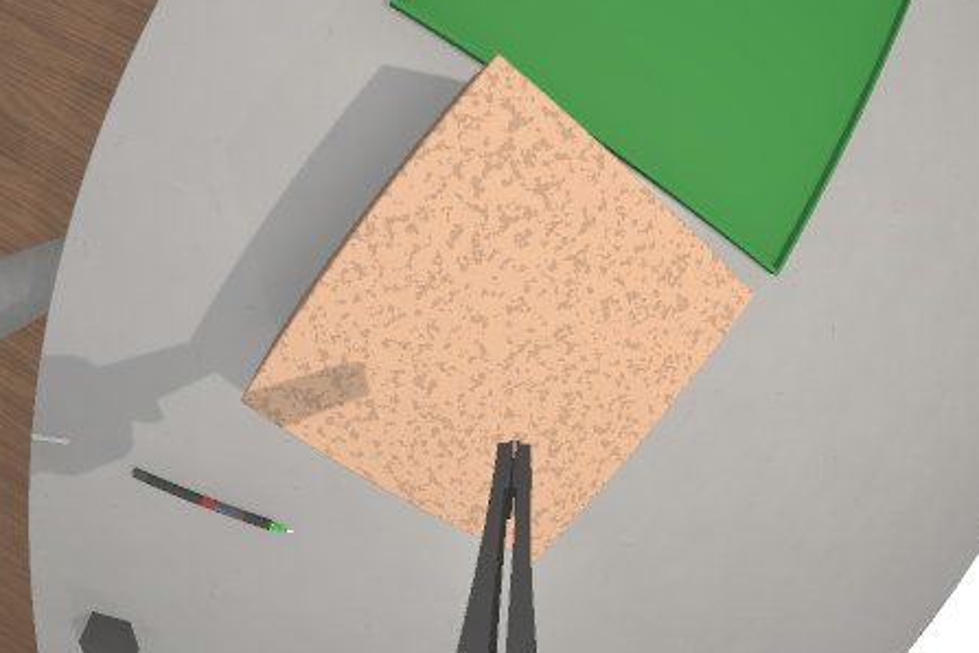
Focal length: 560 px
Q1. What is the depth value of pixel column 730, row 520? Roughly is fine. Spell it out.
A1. forty-three centimetres

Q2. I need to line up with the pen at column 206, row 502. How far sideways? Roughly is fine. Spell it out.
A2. left: twenty-two centimetres

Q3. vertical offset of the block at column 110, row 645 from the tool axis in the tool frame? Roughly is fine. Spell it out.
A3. down: twenty-six centimetres

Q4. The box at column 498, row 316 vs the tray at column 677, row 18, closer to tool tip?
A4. the box

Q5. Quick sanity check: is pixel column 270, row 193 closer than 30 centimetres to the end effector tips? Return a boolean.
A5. true

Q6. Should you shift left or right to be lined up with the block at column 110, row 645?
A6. left

